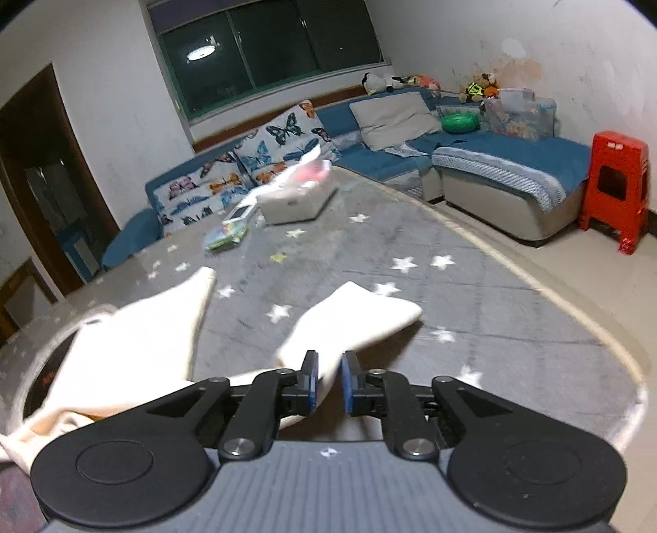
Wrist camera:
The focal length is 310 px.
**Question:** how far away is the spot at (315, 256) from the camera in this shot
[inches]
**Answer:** 13.8

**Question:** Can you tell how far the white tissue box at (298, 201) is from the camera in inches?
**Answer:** 16.5

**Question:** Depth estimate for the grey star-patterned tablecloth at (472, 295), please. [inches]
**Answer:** 9.0

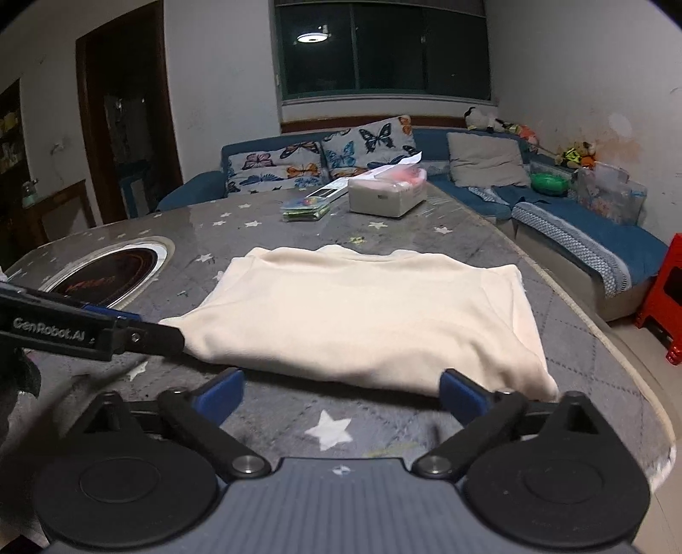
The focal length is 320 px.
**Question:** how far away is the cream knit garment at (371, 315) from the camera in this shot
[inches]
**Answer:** 8.4

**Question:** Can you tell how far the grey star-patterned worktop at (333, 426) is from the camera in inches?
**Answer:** 6.6

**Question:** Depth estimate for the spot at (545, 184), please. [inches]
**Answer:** 64.2

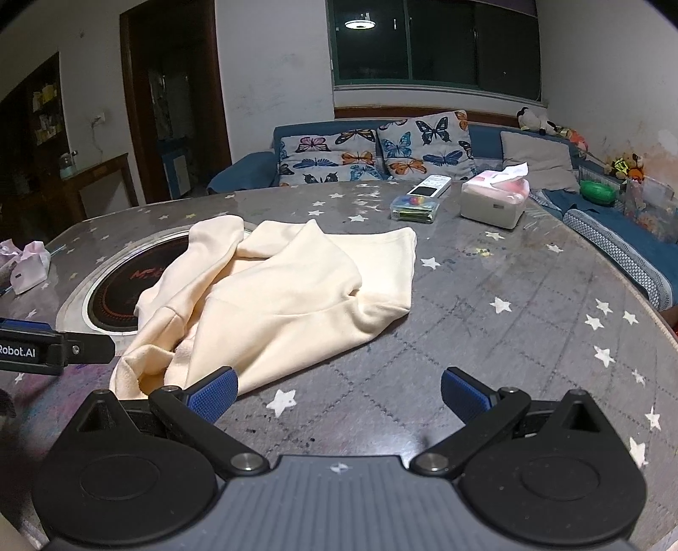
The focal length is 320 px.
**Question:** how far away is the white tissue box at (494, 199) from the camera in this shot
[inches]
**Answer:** 15.4

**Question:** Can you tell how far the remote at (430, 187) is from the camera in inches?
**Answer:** 20.9

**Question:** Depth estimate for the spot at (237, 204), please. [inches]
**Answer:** 22.1

